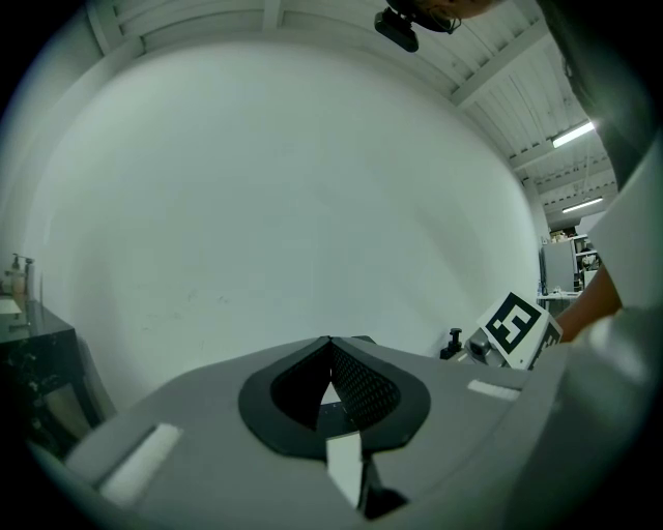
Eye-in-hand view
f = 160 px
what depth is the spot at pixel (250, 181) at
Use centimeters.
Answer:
I'd estimate 30.7 centimeters.
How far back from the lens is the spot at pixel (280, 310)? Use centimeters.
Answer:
Around 30.5 centimeters.
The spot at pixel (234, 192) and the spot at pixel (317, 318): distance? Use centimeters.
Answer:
My estimate is 33.4 centimeters.
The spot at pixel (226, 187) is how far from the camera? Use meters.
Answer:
Its depth is about 0.291 meters.
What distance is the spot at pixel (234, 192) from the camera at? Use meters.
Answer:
Depth: 0.296 meters.
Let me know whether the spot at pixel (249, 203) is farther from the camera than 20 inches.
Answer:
Nope
